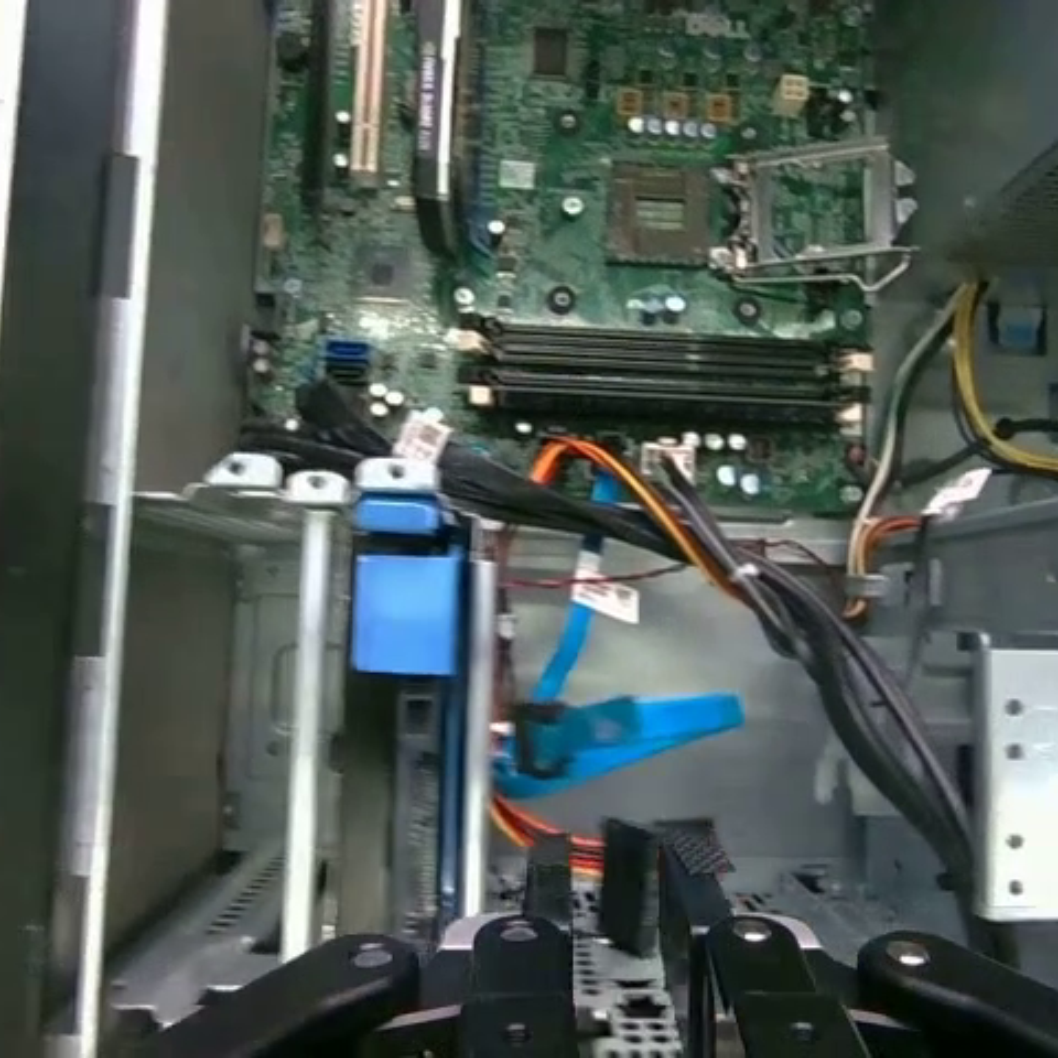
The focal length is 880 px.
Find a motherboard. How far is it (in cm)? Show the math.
Position in the image: (591, 219)
Edges: (264, 209), (905, 263)
Apparent size = √((905 - 264)² + (263 - 209)²) = 643 px
Real size ≈ 25.0 cm
Distance = focal length × real size / apparent size = 880 × 25.0 / 643 = 34.2 cm
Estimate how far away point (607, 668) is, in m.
0.354
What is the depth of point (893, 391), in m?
0.351
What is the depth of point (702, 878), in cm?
13.6
